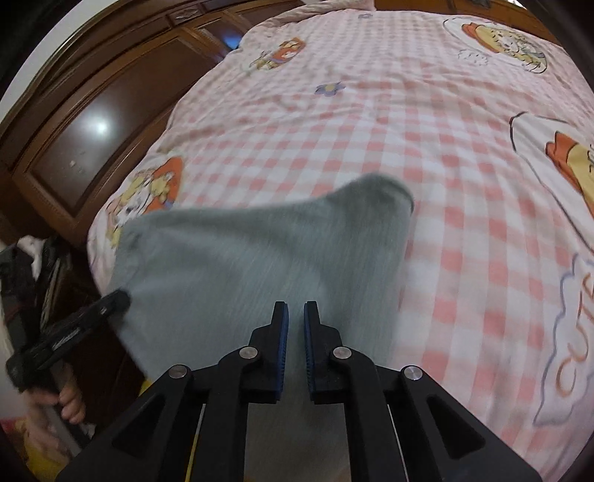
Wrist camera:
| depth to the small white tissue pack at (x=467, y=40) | Can't see any small white tissue pack. |
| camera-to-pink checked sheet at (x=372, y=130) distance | 22 cm. |
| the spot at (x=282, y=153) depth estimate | 25 cm. |
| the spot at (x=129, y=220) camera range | 23 cm. |
